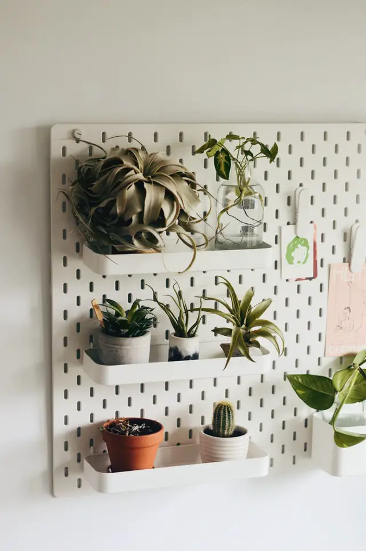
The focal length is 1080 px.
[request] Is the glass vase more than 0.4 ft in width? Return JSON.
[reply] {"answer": false}
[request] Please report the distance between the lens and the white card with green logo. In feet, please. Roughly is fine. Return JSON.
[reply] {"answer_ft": 6}
